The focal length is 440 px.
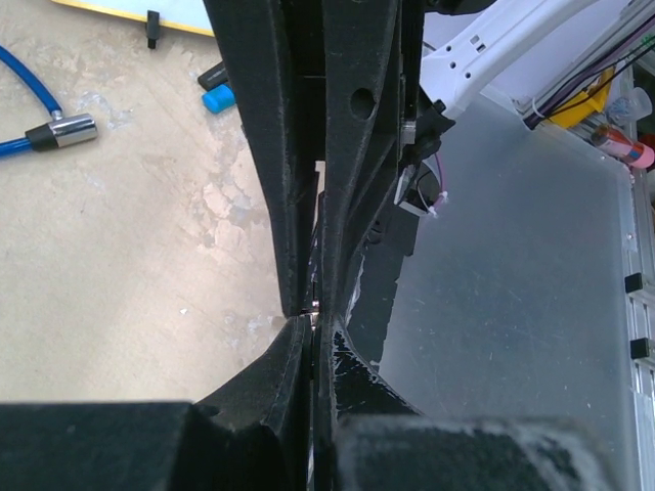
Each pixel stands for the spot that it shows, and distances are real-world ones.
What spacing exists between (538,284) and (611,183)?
33.4 centimetres

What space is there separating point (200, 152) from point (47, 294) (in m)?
0.21

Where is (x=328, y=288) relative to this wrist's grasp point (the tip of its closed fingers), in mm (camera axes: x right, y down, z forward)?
(3, -11, 8)

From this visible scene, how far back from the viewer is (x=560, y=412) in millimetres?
547

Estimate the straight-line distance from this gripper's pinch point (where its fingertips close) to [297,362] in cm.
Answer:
4.9

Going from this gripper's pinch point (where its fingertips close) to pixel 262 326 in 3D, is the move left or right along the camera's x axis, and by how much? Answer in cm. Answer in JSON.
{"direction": "left", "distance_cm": 6.4}

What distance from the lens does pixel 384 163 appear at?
0.18 m

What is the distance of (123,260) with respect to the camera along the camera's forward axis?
43.2 centimetres

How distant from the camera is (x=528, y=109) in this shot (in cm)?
76.0

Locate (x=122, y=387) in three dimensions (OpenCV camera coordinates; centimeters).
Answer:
(-18.0, 12.5, 38.9)

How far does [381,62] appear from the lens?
131 mm

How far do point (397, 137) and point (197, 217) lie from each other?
34.9 centimetres

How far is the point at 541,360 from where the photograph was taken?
0.57 metres

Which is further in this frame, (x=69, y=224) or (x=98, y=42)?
(x=98, y=42)

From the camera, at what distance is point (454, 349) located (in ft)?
1.72

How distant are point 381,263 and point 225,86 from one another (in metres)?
0.29

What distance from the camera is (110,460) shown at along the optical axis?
32 millimetres

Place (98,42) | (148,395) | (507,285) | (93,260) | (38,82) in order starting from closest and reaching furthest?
1. (148,395)
2. (93,260)
3. (38,82)
4. (98,42)
5. (507,285)

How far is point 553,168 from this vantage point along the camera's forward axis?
2.445 feet

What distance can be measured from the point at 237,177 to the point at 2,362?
28.3cm

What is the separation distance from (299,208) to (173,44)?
0.50m

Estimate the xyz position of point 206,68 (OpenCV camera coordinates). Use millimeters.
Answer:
(-153, -224, 561)

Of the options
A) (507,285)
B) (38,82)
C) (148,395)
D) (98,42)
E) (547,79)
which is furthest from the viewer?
(547,79)

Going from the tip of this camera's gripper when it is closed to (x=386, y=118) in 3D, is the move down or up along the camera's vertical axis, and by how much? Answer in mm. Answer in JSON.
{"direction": "up", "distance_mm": 74}

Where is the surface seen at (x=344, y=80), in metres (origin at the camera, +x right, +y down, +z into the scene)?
(0.005, -0.051, 0.135)

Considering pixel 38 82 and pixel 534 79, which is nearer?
pixel 38 82

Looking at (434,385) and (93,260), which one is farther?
(434,385)
